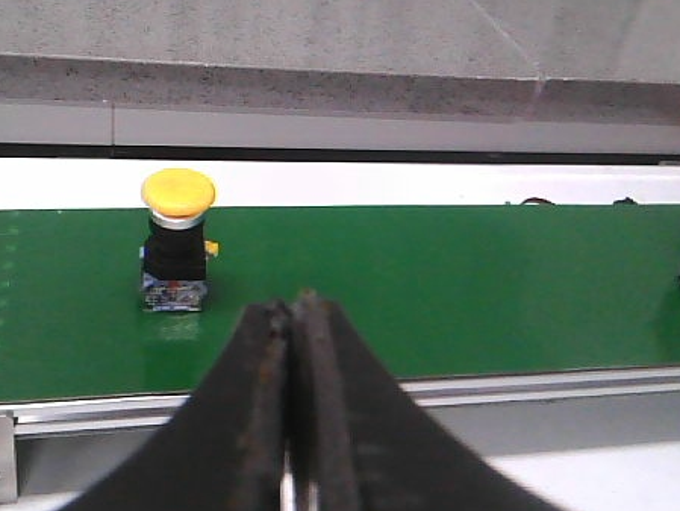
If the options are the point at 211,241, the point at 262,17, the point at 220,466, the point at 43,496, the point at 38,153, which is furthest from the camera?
the point at 262,17

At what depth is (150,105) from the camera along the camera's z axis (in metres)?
0.60

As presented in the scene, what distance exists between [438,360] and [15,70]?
0.39 metres

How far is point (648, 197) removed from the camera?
2.331 ft

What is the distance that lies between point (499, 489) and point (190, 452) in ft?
0.10

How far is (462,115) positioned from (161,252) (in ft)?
1.23

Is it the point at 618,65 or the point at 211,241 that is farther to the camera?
the point at 618,65

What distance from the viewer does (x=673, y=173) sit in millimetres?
754

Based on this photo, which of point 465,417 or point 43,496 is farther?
point 465,417

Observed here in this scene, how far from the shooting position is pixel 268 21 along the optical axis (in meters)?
0.68

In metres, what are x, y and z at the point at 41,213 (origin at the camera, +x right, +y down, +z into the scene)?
(-0.184, -0.026, 0.447)

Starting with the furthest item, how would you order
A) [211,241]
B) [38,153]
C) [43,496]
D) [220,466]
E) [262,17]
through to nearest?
[262,17] → [38,153] → [211,241] → [43,496] → [220,466]

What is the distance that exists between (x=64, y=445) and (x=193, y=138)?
1.009 ft

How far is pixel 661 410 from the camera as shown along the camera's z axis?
20.07 inches

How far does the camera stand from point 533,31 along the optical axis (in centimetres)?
75.8

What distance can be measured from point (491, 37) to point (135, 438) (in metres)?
0.51

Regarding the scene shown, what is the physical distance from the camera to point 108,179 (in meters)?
0.60

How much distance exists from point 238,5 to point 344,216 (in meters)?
0.31

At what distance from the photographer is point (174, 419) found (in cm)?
8.3

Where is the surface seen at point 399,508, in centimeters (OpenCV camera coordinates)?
(0.5, 2.1, 6.7)

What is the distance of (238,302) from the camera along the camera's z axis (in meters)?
0.42

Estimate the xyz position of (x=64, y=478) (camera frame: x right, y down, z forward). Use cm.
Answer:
(-14.5, 11.7, 39.8)

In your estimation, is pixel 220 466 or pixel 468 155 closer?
pixel 220 466
